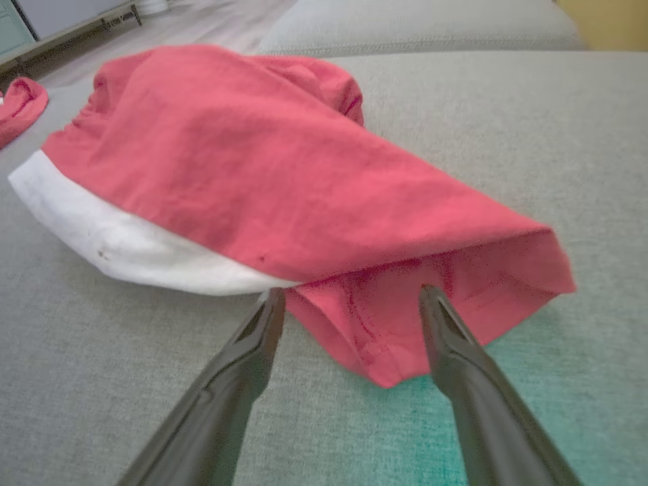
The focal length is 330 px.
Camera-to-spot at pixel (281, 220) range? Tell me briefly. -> 132 millimetres or so.
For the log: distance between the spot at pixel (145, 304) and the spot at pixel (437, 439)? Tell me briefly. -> 138 millimetres or so.
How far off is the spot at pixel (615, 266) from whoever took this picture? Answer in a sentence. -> I'd say 136 millimetres.
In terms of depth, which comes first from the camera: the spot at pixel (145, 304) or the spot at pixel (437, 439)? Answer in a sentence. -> That's the spot at pixel (437, 439).
